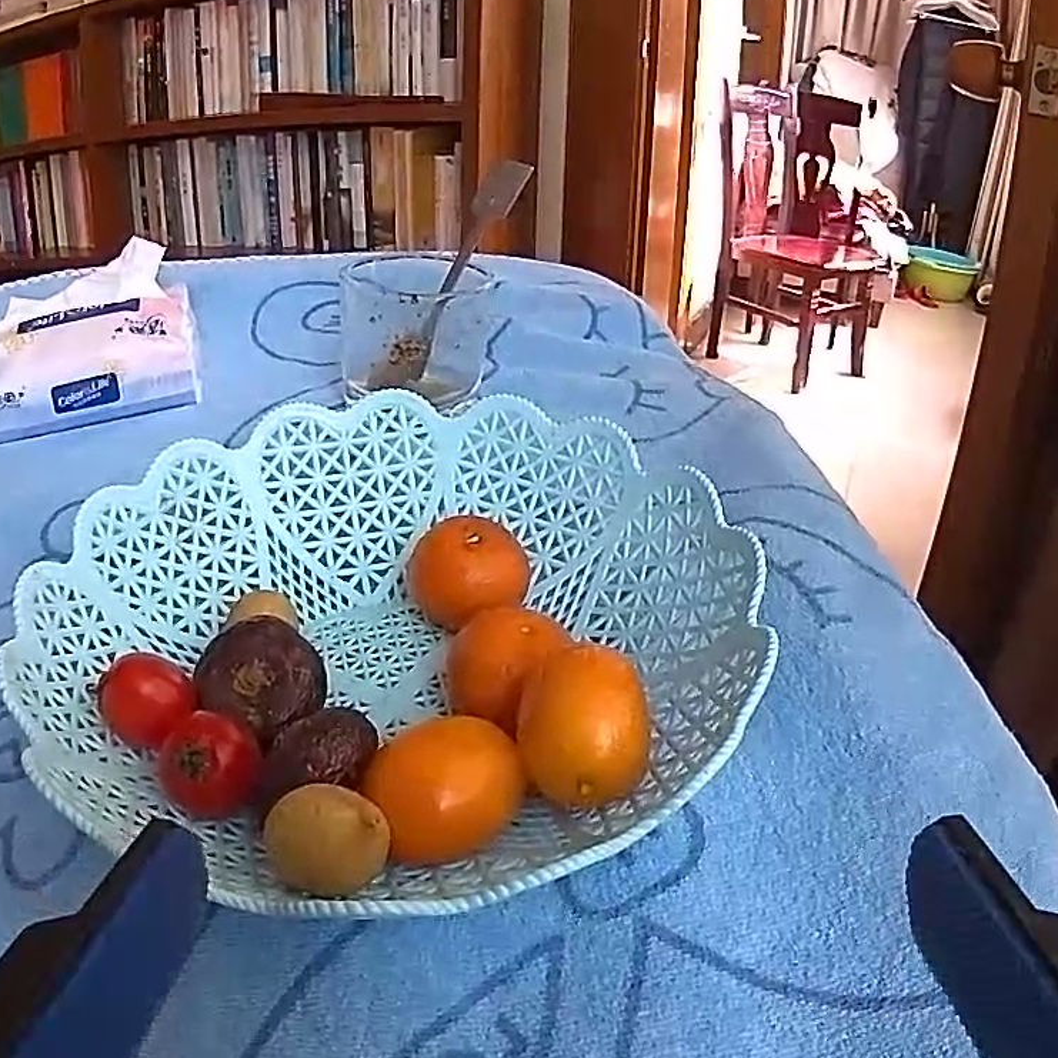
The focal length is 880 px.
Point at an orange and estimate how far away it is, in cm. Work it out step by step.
Pixel: (586, 727)
Opposite edges: (583, 644), (583, 807)
Size in pixels = 807 − 644 = 163 px
True size ≈ 4.0 cm
Depth = focal length × true size ÷ size in pixels = 880 × 4.0 ÷ 163 = 21.6 cm
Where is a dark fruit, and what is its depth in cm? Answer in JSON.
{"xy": [331, 746], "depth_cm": 20.9}
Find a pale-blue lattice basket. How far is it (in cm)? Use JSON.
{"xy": [324, 501], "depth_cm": 31.5}
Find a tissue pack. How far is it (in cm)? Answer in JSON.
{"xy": [86, 353], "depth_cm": 40.3}
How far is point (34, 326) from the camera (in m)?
0.406
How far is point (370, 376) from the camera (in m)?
0.410
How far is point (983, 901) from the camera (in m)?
0.087
